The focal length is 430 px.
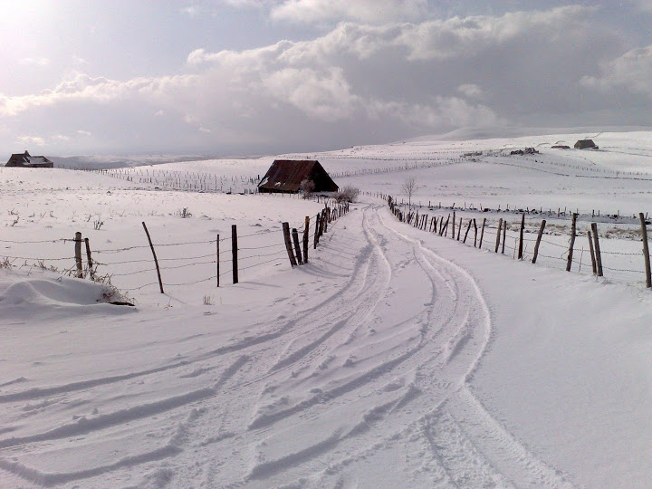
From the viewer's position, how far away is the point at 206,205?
34.7m

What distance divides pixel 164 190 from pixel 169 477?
1980 inches

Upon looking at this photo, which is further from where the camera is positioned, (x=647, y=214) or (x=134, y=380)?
(x=647, y=214)

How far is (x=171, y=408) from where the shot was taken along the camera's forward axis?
14.3 feet

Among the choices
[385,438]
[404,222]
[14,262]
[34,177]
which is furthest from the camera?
[34,177]

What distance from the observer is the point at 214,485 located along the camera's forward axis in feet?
10.7

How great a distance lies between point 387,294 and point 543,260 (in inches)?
364

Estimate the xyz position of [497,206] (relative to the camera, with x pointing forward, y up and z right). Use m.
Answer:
(49.25, 4.44, 19.82)

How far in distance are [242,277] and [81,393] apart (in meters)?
7.41

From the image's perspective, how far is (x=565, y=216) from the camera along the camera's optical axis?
3953 centimetres

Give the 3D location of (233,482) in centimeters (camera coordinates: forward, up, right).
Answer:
(332, -185, -72)

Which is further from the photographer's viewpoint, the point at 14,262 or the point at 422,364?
the point at 14,262

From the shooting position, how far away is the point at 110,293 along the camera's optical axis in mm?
7902

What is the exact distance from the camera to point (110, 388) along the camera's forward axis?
4.66 m

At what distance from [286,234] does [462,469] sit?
372 inches

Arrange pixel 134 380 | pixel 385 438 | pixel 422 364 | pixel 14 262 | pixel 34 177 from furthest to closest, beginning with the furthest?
pixel 34 177
pixel 14 262
pixel 422 364
pixel 134 380
pixel 385 438

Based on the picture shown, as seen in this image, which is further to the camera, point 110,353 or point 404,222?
point 404,222

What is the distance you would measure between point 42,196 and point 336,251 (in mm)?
28832

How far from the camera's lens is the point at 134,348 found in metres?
5.80

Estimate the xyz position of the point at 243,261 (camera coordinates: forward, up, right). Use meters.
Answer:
(14.32, -0.56, -2.78)

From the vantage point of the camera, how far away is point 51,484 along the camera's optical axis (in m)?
3.18

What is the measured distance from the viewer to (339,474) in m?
3.48

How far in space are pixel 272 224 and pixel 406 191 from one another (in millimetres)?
48301
